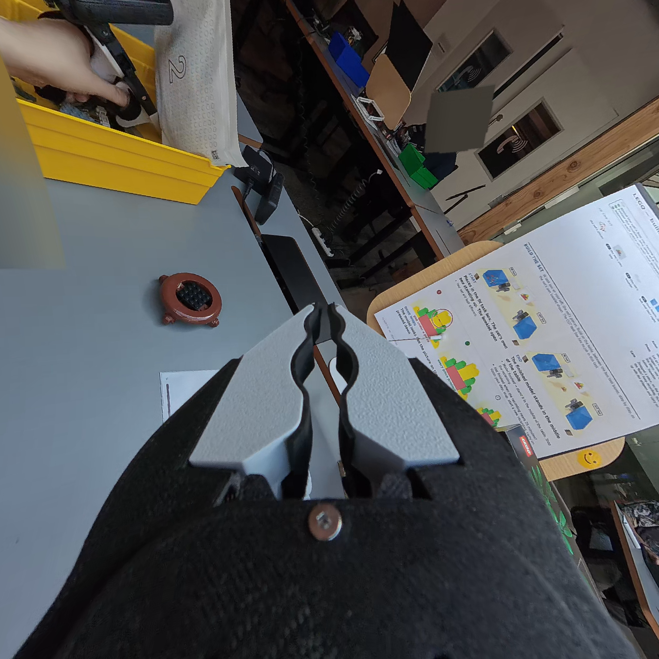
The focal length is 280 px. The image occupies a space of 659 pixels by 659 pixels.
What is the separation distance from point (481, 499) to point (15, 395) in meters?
0.36

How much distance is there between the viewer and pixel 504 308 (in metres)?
0.39

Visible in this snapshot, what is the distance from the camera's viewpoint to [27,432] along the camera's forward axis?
24.0 centimetres

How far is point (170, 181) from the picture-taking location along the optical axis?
0.41 m

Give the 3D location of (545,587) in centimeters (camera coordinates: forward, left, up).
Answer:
(4.3, -3.4, -4.0)

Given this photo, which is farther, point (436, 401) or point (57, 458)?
point (57, 458)

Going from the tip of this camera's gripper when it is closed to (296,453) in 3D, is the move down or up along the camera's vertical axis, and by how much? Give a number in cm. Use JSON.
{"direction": "down", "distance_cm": 4.5}

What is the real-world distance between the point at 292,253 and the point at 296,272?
0.05 m

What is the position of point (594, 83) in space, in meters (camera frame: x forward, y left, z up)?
(3.059, -2.930, 2.721)

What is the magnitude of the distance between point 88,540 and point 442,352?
0.42 meters

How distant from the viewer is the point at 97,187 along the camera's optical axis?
376 mm

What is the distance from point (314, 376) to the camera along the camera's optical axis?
50.0cm

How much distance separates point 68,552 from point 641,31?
17.449 ft

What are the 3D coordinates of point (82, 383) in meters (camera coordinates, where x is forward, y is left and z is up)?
(0.279, 0.249, -0.054)

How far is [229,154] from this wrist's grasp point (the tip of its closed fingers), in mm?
353

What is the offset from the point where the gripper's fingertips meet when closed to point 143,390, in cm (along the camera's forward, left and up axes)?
(15.9, 20.8, -8.2)

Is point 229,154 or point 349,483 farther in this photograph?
point 349,483

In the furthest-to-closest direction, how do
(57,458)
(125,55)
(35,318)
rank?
(125,55), (35,318), (57,458)

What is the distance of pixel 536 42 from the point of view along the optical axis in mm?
3248

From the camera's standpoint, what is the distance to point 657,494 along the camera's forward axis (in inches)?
123.07

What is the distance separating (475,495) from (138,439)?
337 mm

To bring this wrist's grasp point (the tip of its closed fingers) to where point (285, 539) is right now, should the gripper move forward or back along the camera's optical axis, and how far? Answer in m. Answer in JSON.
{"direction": "back", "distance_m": 0.105}

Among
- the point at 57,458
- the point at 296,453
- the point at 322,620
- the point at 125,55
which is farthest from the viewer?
the point at 125,55

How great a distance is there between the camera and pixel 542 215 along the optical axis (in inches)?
125.87

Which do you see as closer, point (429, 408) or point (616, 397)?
point (429, 408)

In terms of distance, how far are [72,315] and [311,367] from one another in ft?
1.08

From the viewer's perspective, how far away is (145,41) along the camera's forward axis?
57.7cm
